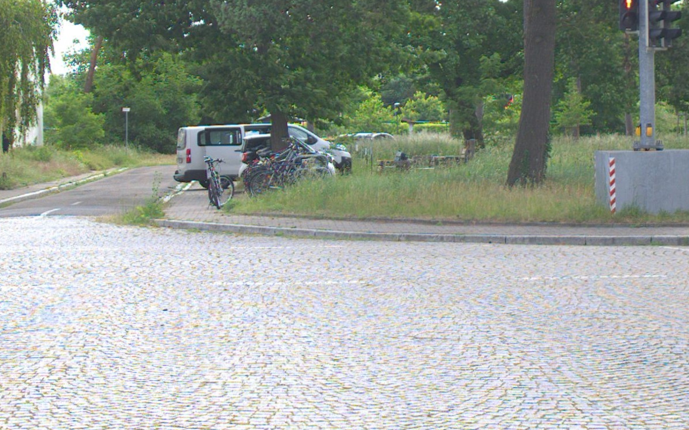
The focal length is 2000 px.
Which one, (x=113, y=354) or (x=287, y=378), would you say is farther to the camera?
(x=113, y=354)

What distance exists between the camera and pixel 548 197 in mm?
30682

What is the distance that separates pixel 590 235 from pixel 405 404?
16912mm

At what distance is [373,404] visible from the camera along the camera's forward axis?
11.0 m

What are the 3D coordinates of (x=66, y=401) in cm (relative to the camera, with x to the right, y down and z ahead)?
(-155, 103, 1116)

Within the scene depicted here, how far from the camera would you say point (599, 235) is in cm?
2766

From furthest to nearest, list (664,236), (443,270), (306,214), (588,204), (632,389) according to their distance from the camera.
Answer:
(306,214), (588,204), (664,236), (443,270), (632,389)

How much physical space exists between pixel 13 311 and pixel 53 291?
6.29ft

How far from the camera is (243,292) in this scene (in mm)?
18920

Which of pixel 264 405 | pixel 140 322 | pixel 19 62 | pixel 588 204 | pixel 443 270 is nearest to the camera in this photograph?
pixel 264 405

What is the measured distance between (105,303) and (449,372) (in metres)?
5.89

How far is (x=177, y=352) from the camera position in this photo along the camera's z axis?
13.6 meters

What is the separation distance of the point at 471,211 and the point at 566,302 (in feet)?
46.1

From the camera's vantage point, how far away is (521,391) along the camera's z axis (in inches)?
451

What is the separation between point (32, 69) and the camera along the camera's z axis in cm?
6157

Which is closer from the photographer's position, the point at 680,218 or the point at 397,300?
the point at 397,300

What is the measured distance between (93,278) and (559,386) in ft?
31.2

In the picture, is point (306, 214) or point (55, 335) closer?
point (55, 335)

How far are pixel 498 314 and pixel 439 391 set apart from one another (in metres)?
4.97

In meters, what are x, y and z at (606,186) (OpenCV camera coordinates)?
(4.76, -0.52, 36.51)

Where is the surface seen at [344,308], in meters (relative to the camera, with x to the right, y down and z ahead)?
(0.00, 0.79, 17.07)

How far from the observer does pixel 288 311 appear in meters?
16.9

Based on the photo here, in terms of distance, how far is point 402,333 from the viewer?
1479 cm
